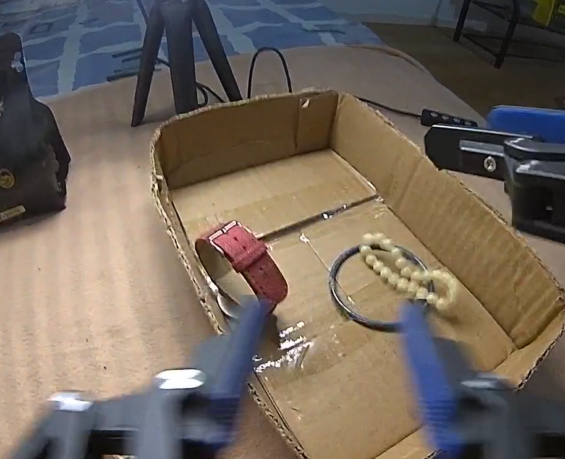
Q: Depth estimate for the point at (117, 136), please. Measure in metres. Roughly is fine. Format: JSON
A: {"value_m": 0.35}
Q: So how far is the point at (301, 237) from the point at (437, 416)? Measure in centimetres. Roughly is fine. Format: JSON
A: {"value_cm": 21}
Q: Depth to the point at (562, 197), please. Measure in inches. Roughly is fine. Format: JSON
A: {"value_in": 3}
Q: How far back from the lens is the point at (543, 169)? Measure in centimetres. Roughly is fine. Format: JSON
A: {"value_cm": 8}
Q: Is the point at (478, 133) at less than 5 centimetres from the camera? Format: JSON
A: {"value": false}
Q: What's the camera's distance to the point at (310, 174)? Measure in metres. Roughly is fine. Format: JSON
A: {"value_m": 0.32}
